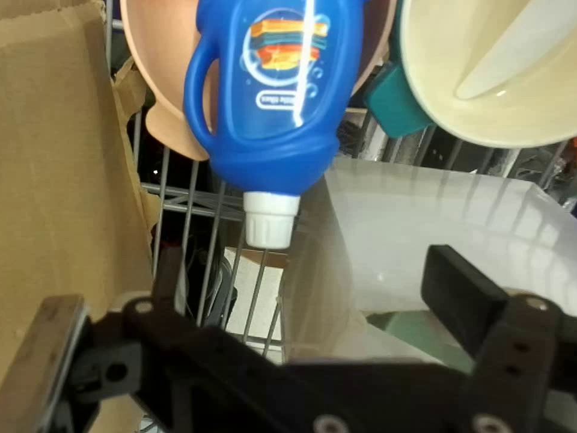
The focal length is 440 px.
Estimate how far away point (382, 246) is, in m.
0.206
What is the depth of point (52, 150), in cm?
19.2
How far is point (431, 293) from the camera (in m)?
0.155
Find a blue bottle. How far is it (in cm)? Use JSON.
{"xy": [282, 42], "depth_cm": 17.4}
